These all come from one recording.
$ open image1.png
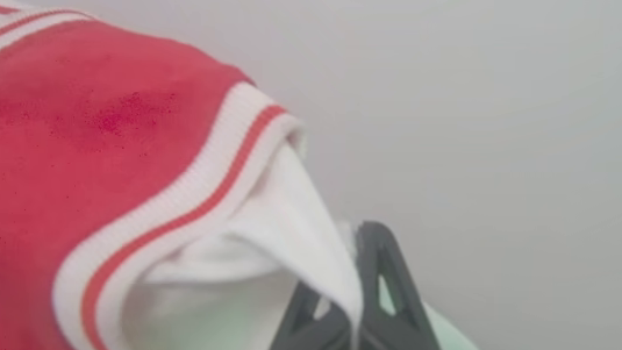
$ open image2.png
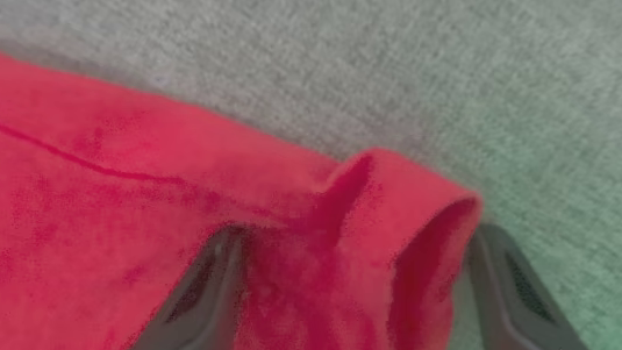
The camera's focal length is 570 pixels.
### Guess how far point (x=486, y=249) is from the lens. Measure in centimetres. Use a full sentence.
The estimated depth of point (x=486, y=249) from the camera is 9.0 cm.

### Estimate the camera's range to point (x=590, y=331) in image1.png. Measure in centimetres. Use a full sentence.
The range from the camera to point (x=590, y=331) in image1.png is 34.8 cm.

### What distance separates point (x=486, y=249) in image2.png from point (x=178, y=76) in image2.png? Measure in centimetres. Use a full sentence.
distance from point (x=486, y=249) in image2.png to point (x=178, y=76) in image2.png is roughly 5.8 cm

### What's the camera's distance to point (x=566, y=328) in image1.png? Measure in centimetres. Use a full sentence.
From where the picture was taken, point (x=566, y=328) in image1.png is about 35.1 cm away.

